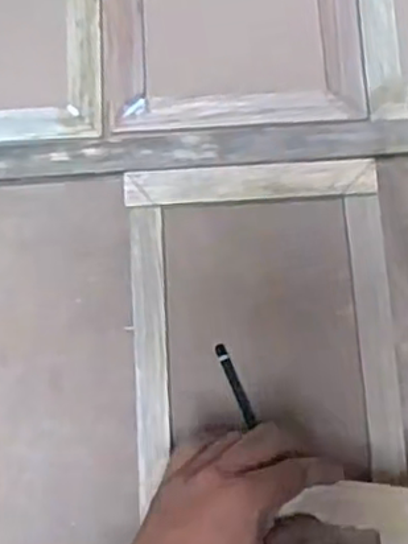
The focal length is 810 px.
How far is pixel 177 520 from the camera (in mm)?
440

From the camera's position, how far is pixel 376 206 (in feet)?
2.083

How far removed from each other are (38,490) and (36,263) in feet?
0.577

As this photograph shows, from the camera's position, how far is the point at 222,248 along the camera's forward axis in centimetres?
63.6

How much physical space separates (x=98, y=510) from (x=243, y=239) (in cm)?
23.3

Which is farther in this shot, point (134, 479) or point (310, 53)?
point (310, 53)

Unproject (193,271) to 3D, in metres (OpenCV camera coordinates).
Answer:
(-0.008, 0.000, 0.633)

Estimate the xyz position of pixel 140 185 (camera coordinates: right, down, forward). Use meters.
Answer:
(-0.050, -0.068, 0.644)

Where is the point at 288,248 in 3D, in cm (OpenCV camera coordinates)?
(6.6, -1.8, 63.6)

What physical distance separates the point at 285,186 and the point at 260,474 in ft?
0.850

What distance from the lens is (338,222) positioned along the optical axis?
635 millimetres

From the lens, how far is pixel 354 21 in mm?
669

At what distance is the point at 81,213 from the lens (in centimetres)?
64.4

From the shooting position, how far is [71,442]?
2.012ft

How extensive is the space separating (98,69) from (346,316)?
0.284 meters

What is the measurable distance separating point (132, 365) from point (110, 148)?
174 millimetres

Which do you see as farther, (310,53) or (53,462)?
(310,53)

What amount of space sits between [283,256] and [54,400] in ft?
0.686

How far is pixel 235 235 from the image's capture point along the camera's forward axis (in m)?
0.637

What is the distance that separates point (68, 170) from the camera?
2.132 feet
